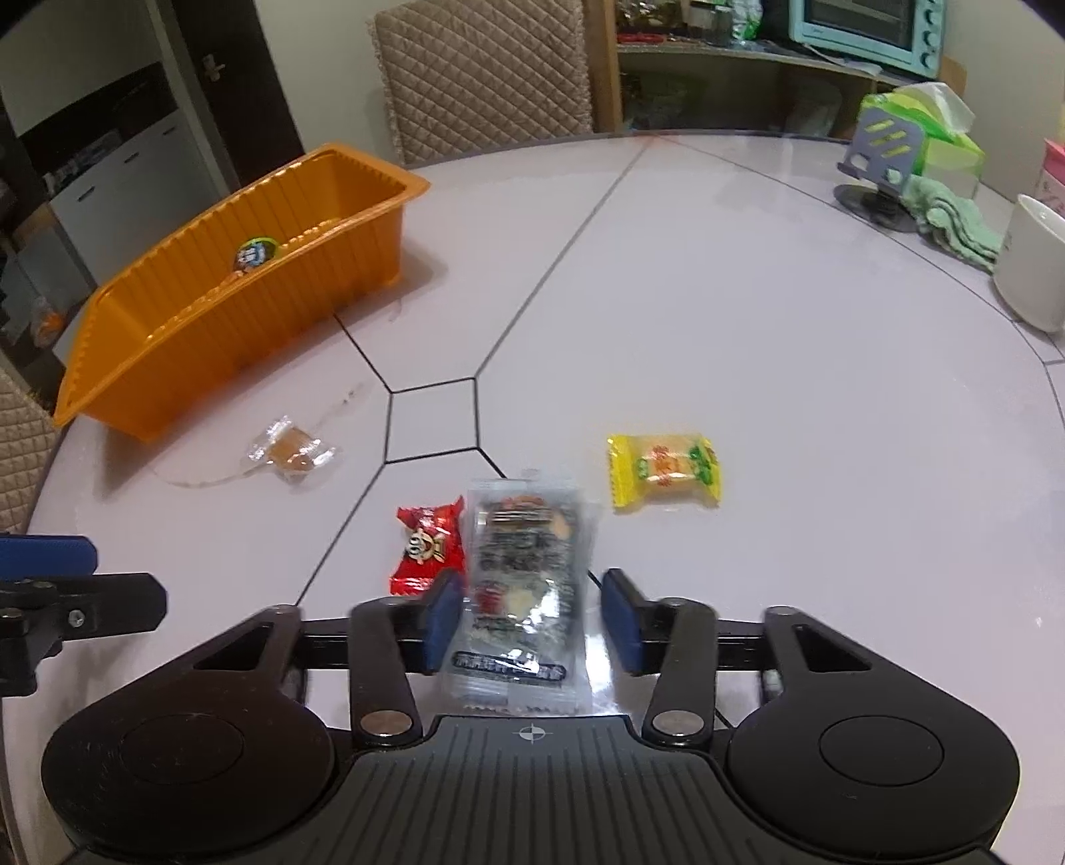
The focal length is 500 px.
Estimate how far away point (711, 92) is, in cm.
98.9
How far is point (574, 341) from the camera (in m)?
0.257
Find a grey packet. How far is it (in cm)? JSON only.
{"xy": [524, 571], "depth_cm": 16.0}
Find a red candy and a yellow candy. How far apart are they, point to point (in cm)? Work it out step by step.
Red candy: at (426, 551), depth: about 17.5 cm
Yellow candy: at (662, 466), depth: about 18.9 cm
Difference across the image: about 9.4 cm
Depth difference = 18.9 - 17.5 = 1.4 cm
Straight-line distance = sqrt(difference across the image^2 + depth difference^2) = sqrt(9.4^2 + 1.4^2) = 9.5 cm
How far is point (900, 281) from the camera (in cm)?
26.4
